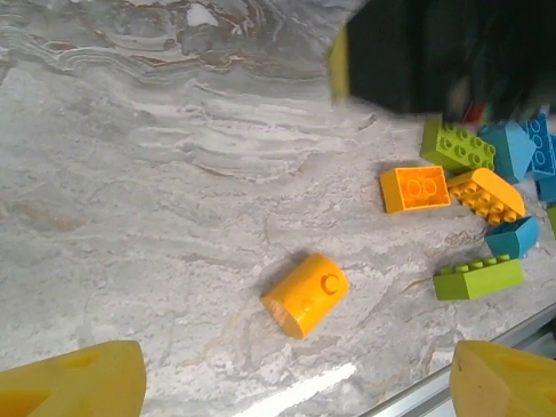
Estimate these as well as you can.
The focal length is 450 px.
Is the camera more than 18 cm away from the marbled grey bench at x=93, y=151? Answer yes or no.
yes
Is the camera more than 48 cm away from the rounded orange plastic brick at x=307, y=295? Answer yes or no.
no
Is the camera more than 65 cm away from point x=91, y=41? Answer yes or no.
no
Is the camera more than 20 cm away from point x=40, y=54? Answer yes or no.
yes
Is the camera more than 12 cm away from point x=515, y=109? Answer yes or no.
yes
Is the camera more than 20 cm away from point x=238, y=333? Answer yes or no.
yes
